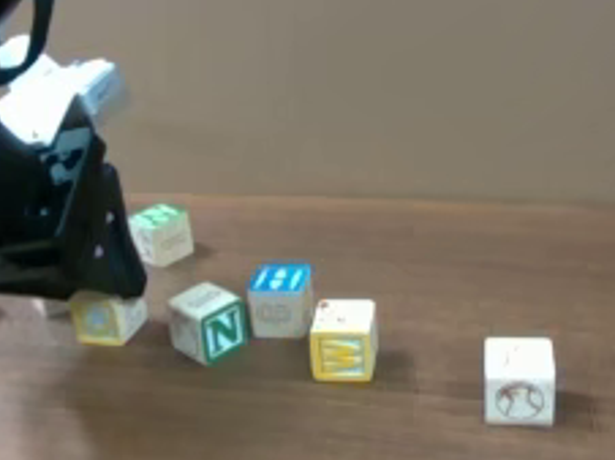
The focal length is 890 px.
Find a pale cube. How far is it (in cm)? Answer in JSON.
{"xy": [518, 357], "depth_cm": 39.8}
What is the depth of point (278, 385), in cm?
44.5
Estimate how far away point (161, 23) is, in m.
0.643
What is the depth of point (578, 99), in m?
0.591
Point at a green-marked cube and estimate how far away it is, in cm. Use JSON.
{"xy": [208, 311], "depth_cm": 46.4}
